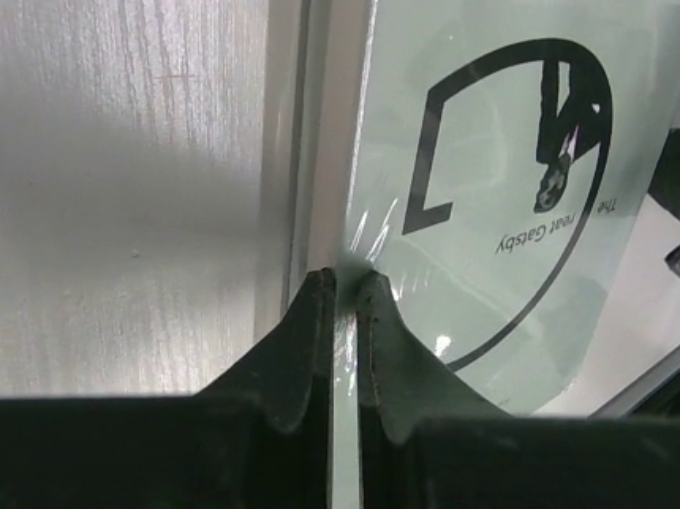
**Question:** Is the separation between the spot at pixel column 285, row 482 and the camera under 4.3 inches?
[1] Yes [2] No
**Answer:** 1

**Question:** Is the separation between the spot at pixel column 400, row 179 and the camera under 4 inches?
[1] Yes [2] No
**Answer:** 2

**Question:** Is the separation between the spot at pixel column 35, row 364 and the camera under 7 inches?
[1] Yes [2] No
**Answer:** 1

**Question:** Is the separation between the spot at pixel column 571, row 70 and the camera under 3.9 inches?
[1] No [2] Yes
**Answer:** 1

